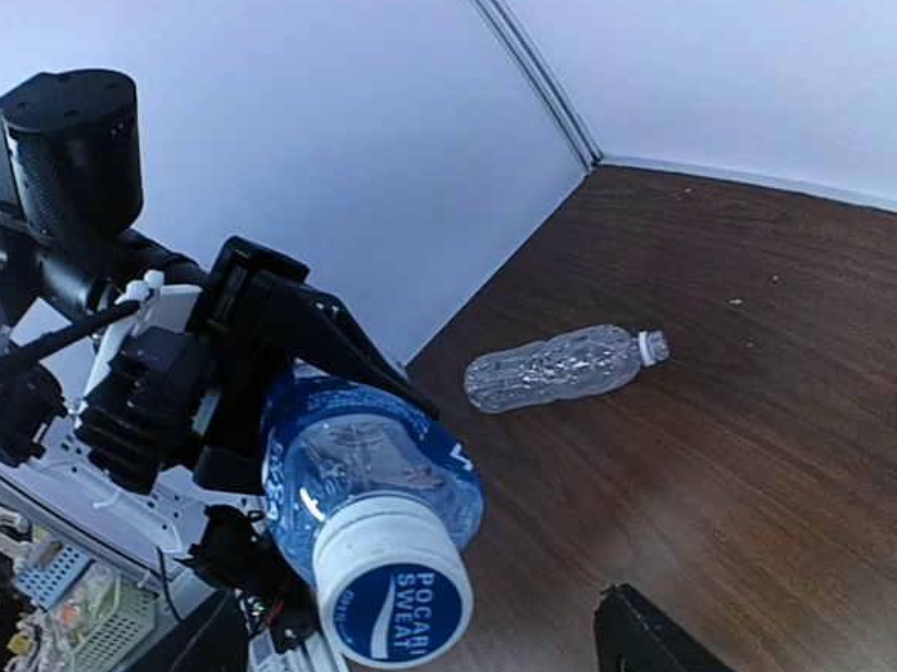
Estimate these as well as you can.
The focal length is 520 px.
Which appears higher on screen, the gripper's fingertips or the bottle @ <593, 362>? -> The bottle @ <593, 362>.
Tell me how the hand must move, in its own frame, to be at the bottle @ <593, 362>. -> 6.3 inches to the right, then 4.4 inches down, then 13.9 inches forward.
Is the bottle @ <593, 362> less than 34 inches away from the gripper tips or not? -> Yes.
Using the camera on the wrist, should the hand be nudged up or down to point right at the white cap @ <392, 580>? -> Up.
